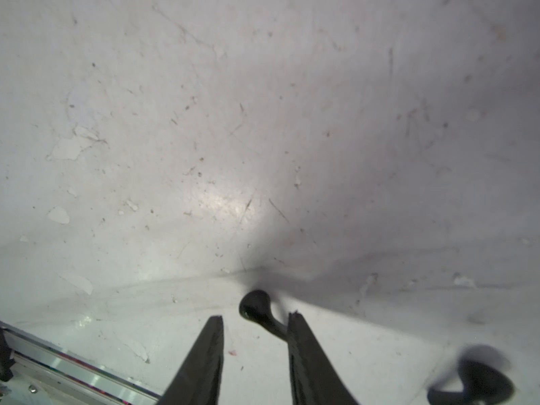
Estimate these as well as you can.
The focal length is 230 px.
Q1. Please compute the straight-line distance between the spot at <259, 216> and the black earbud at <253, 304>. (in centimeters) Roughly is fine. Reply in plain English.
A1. As the crow flies, the spot at <259, 216> to the black earbud at <253, 304> is 4 centimetres.

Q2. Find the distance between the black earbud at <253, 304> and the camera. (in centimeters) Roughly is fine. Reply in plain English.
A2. From the viewpoint of this photo, the black earbud at <253, 304> is 11 centimetres away.

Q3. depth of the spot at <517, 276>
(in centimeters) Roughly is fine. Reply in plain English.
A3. The spot at <517, 276> lies at roughly 9 centimetres from the camera.

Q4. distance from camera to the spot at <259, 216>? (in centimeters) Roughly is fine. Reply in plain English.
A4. Measured from the camera, the spot at <259, 216> is 10 centimetres away.

